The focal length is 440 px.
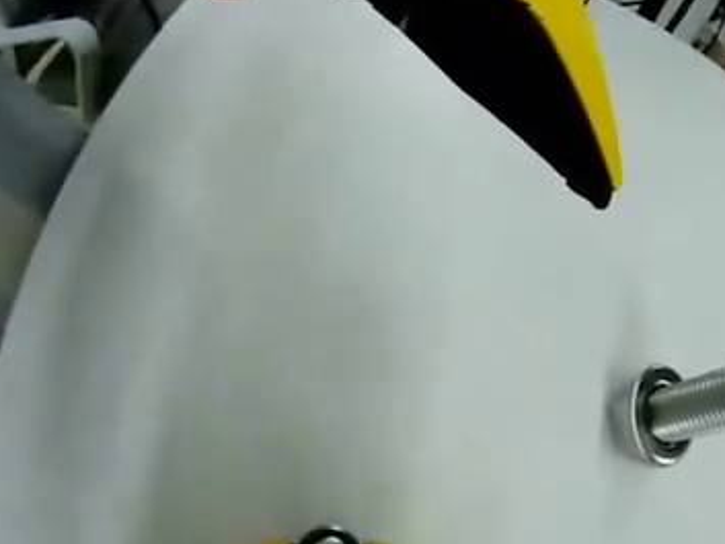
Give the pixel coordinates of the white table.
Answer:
(315,269)

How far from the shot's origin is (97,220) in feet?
0.49

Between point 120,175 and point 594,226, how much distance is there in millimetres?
201

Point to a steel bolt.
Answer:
(705,403)

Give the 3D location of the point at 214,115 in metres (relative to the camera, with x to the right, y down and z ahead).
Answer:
(-0.062, -0.071, 0.176)

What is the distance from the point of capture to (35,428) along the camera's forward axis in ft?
0.37

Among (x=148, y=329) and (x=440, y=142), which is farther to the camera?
(x=440, y=142)

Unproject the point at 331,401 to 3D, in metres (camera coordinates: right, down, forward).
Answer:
(-0.009, 0.039, 0.129)

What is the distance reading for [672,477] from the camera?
128 millimetres

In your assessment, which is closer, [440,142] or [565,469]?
[565,469]

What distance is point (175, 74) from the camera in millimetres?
189

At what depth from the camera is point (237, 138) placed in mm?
171

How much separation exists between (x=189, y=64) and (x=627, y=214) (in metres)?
0.22

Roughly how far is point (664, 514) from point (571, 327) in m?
0.09

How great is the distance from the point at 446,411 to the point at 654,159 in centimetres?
19.3

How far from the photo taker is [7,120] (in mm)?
133

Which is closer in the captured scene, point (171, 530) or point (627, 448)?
point (171, 530)

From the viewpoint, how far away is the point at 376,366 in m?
0.14

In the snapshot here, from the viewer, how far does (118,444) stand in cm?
11.4
